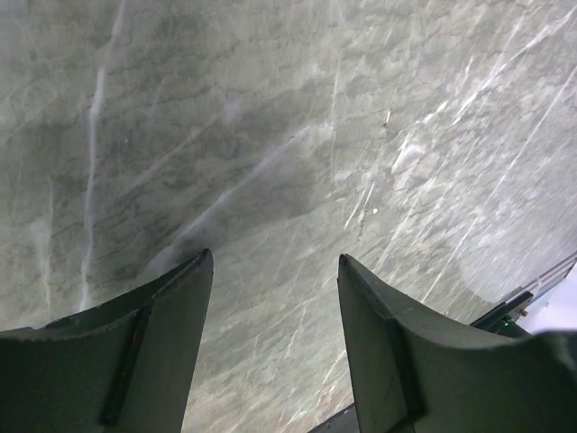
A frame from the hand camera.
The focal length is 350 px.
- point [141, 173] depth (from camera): 11.7 cm
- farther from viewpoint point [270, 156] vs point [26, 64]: Point [270, 156]
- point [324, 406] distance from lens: 32.8 cm
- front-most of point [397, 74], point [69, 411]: Point [69, 411]
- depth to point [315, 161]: 15.7 cm
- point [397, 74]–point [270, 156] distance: 7.0 cm
